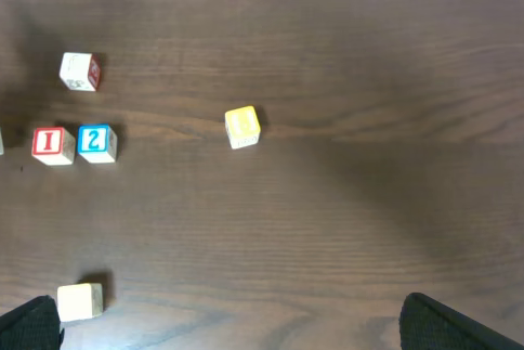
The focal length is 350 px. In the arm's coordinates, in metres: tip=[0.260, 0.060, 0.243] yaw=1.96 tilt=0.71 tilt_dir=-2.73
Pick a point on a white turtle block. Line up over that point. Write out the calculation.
White turtle block: at (95, 135)
Going straight down, the gripper lands at: (230, 302)
Gap right in the image: about -0.136 m
Gap up in the image: about 0.159 m
Image right, in the arm's axes = (cos(yaw), sin(yaw)) = (cos(1.96), sin(1.96)) = (-0.379, 0.925)
Image up, in the arm's axes = (-sin(yaw), cos(yaw)) = (-0.925, -0.379)
Move = gap right * image right + gap up * image up = -0.136 * (-0.379, 0.925) + 0.159 * (-0.925, -0.379) = (-0.096, -0.186) m
New position = tip + move = (0.260, 0.060) + (-0.096, -0.186) = (0.164, -0.126) m
Distance to move = sqrt((-0.096)^2 + (-0.186)^2) = 0.209 m
Lined up already (within 0.02 m)? 0.209 >= 0.02, so no
